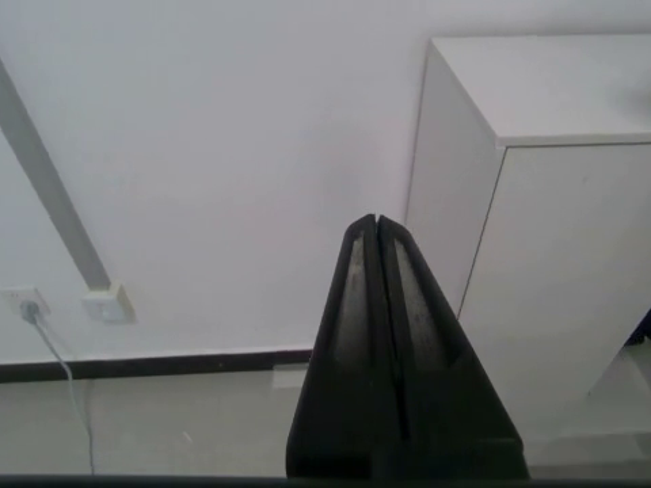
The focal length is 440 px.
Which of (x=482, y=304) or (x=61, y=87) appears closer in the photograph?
(x=482, y=304)

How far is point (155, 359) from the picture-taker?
3.095ft

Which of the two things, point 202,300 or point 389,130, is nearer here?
point 389,130

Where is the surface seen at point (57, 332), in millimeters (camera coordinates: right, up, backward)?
(-523, -174, -886)

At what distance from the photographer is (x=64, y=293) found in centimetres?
81.1

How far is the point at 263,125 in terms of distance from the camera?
605 millimetres

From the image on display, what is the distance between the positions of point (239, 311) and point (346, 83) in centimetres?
48.2

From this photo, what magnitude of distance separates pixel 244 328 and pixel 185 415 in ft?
0.747

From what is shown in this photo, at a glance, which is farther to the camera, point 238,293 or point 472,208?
point 238,293

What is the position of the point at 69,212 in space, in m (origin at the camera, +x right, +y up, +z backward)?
(-0.383, 0.048, -0.682)

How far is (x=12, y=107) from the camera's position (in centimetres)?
57.3

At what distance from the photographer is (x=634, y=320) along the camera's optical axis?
505 millimetres

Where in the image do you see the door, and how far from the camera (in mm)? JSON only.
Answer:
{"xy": [587, 258], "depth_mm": 422}

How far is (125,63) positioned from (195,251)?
0.310 metres

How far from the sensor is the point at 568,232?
397 millimetres

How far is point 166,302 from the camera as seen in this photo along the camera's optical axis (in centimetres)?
83.7

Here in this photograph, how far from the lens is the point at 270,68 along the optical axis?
21.90 inches

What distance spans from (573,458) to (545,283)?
61.7 cm
